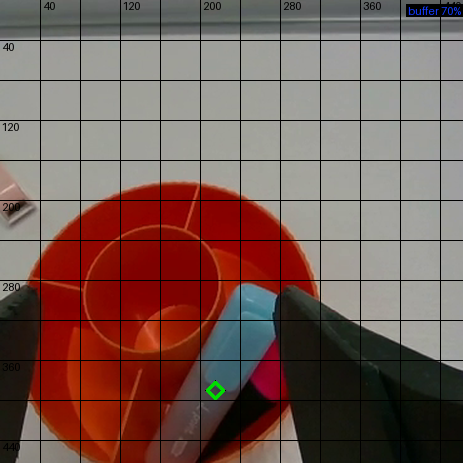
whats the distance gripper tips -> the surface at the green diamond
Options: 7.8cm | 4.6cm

7.8cm

